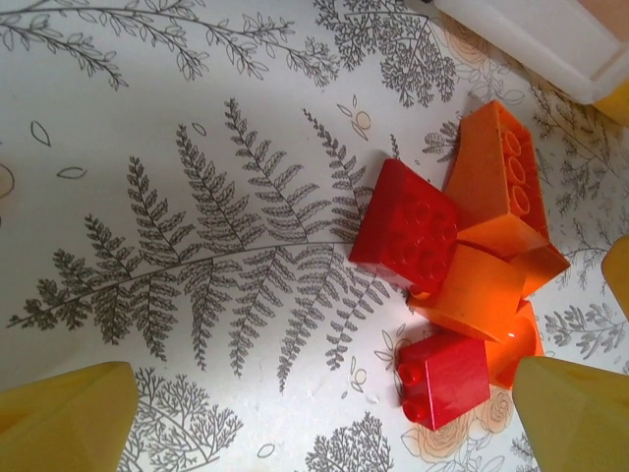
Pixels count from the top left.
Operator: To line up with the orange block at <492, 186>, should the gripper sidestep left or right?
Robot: Right
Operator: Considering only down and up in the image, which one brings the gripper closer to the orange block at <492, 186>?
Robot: Up
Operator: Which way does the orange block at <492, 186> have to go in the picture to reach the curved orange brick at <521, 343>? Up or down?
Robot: Down
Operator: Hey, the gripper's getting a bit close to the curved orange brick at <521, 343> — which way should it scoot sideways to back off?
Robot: Left
